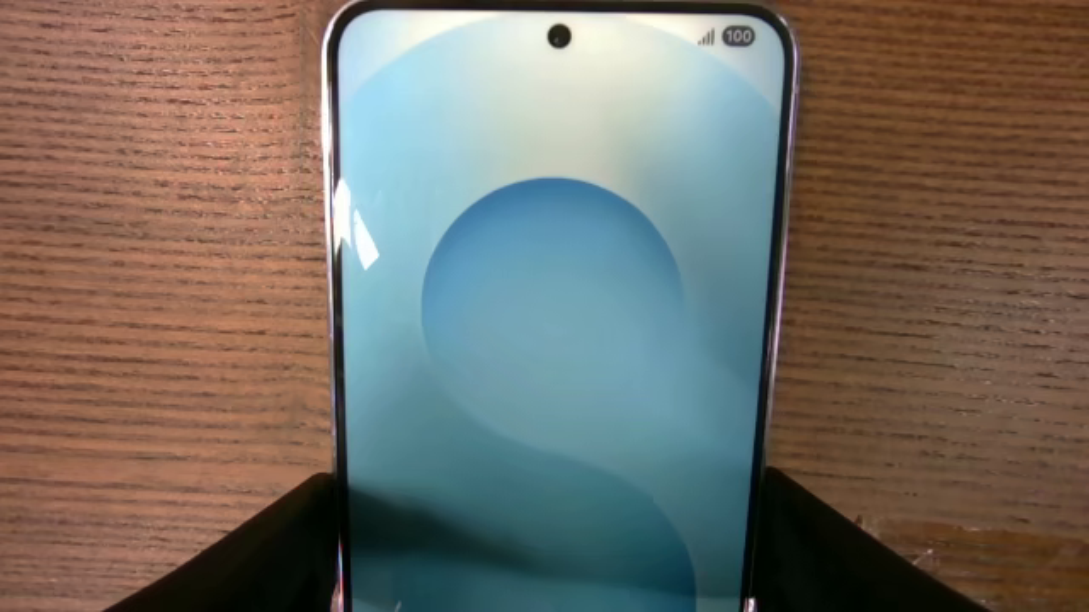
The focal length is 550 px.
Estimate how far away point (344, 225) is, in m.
0.082
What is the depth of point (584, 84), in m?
0.079
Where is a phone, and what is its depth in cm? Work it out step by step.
Location: (557, 135)
Edge pixels: (330, 306), (778, 306)
Size in pixels = 778 - 330 = 448 px
Physical size ≈ 6.8 cm
Depth = focal length × physical size / size in pixels = 550 × 6.8 / 448 = 8.3 cm
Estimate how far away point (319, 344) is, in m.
0.097
